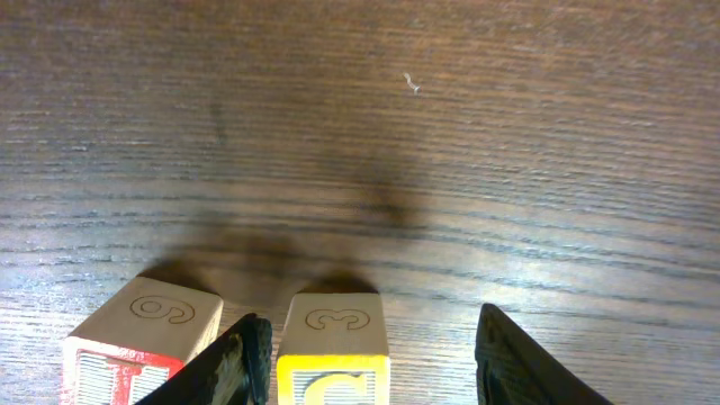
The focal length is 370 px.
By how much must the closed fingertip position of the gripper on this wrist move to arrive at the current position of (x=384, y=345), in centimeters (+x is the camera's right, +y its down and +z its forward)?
(0.7, 0.5, 0.2)

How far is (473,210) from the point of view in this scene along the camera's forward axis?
116 mm

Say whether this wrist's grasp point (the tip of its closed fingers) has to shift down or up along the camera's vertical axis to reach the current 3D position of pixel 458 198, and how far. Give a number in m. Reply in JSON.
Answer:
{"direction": "up", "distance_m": 0.035}

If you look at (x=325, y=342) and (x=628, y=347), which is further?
(x=628, y=347)

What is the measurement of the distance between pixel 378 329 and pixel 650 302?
10.0 cm

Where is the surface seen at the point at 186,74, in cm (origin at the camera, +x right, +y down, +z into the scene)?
(-4.9, -3.6, 10.2)

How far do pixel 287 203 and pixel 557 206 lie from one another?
0.09 m

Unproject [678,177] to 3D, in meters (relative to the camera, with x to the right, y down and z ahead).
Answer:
(0.101, -0.008, 0.114)

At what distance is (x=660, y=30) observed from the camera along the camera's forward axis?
0.10 meters

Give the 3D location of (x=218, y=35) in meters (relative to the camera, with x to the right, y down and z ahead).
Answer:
(-0.039, -0.046, 0.100)

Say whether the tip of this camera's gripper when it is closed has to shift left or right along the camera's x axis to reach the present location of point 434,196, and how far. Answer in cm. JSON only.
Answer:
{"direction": "right", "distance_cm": 2.4}

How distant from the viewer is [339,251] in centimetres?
11.9

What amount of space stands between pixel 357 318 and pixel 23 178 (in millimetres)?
110

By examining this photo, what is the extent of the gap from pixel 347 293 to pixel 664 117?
11.2 cm

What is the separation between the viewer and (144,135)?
0.352 ft

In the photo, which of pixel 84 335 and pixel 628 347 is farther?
pixel 628 347

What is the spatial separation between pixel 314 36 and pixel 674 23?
0.10 meters

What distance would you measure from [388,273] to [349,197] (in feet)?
0.10

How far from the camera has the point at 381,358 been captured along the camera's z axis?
94mm

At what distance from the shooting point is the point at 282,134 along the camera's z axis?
0.11 m

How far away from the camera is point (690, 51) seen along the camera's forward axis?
103mm

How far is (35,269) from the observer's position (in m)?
0.12

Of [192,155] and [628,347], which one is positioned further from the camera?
[628,347]

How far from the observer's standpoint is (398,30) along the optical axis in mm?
100

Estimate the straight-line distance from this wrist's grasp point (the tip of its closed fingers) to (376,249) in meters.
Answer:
0.03
